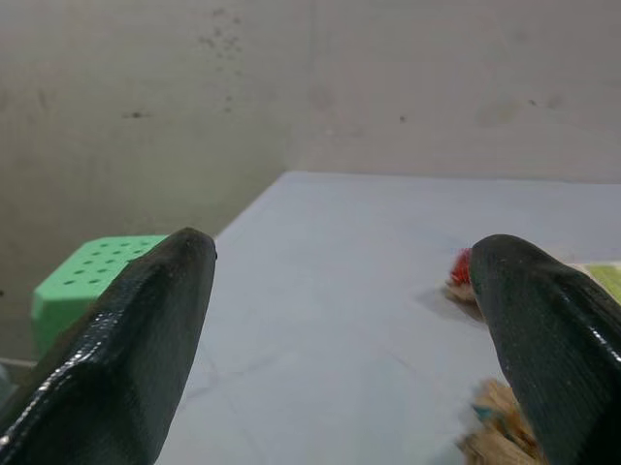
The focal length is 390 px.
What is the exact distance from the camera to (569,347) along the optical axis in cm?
6.5

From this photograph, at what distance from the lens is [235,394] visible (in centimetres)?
22.3

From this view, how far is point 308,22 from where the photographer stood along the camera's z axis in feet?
2.661

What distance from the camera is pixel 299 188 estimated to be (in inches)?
29.97

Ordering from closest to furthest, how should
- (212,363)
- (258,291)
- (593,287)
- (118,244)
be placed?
(593,287), (212,363), (258,291), (118,244)

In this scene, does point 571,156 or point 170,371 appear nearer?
point 170,371

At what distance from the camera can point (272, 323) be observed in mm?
293

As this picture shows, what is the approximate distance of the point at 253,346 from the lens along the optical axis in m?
0.266

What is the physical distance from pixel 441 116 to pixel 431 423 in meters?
0.759

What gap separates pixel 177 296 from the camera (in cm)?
7.4

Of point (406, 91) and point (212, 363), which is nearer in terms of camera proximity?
point (212, 363)

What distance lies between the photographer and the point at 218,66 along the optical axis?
83.1 centimetres

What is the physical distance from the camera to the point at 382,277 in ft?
1.205

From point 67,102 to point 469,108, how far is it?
2.921 ft

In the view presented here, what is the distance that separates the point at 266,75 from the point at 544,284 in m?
0.840

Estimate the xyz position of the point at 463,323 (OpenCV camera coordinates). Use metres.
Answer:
(0.115, 0.072, 0.295)

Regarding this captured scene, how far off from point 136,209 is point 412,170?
2.157 ft

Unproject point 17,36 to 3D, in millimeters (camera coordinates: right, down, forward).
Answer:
(-632, -413, 855)

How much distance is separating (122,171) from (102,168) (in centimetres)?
5.1

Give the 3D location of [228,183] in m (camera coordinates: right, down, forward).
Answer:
(-0.187, -0.099, 0.901)

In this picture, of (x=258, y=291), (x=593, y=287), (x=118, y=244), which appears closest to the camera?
(x=593, y=287)

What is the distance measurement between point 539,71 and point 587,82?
4.13 inches

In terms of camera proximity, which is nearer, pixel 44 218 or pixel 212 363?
pixel 212 363
